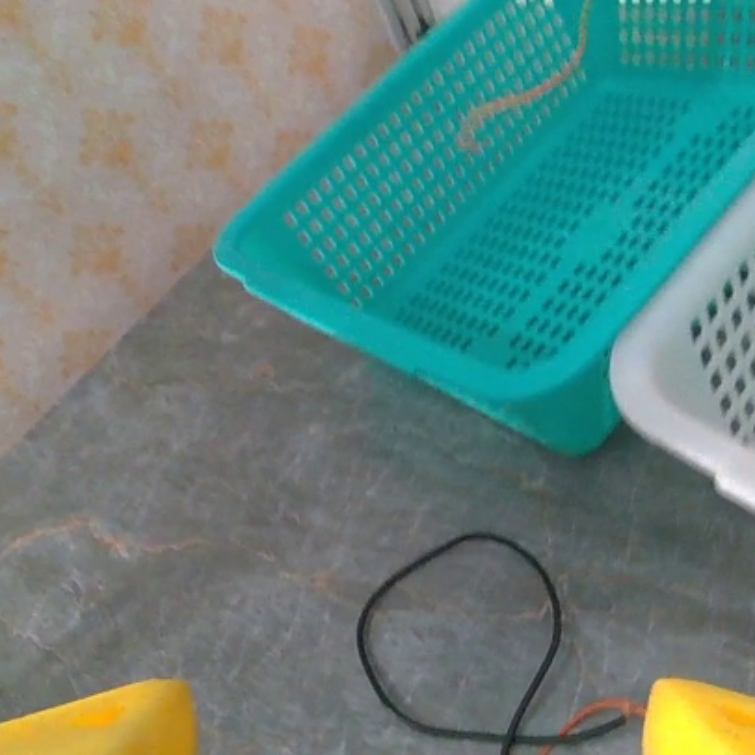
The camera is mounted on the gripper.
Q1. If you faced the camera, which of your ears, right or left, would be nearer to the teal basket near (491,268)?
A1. left

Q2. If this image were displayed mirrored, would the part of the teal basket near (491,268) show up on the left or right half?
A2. left

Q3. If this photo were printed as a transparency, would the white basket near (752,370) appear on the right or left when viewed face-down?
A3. left

